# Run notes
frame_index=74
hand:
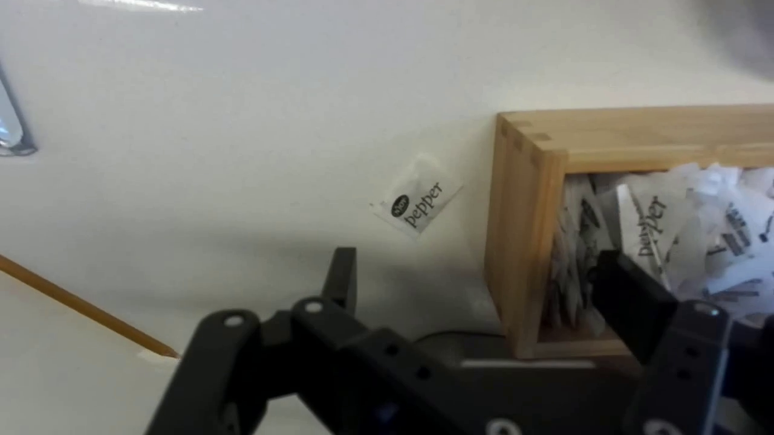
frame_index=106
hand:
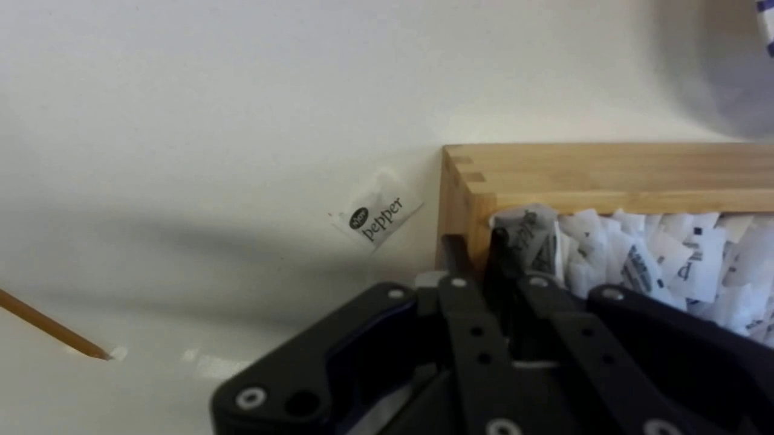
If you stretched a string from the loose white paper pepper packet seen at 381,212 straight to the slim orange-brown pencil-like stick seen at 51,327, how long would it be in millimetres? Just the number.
179
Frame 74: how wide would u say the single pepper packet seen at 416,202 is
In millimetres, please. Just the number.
38
